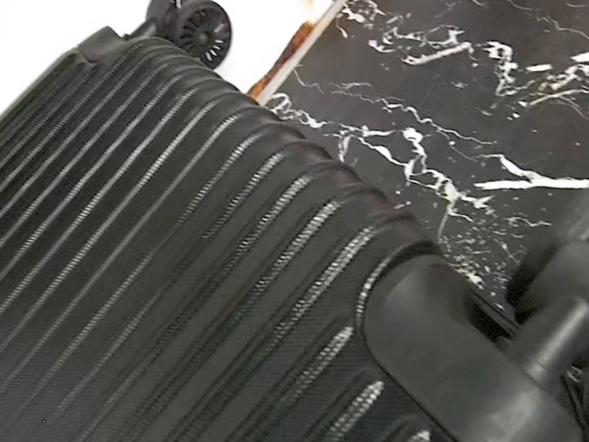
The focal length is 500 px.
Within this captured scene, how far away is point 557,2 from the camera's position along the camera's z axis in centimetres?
47.4

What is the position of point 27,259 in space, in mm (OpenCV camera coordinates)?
(-139, 19, 259)

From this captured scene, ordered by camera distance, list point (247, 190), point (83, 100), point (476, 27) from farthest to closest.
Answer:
point (476, 27), point (83, 100), point (247, 190)

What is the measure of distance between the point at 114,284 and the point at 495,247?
0.284 metres

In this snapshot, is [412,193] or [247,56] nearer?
[412,193]

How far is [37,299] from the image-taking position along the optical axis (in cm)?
24.0

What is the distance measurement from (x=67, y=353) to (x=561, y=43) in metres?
0.449

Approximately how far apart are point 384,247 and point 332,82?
0.396 m

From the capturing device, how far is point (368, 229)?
19.0 centimetres

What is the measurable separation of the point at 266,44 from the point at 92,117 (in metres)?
0.376

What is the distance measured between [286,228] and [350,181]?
0.033 m

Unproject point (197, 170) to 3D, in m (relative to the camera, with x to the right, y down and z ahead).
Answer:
(-0.046, -0.021, 0.238)

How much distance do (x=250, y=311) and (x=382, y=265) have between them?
0.172 ft

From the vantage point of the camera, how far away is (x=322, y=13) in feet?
2.036

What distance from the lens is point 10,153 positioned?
1.105 ft

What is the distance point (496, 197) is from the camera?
1.332 ft

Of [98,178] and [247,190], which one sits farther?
[98,178]

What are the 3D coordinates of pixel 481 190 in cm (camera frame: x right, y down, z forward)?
(15.0, -2.1, 41.4)

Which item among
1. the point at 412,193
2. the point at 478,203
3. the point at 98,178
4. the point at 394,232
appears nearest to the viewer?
the point at 394,232

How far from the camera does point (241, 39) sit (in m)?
0.611

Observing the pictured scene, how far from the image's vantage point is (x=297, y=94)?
0.567 meters

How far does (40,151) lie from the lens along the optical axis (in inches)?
12.44

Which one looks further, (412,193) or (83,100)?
(412,193)
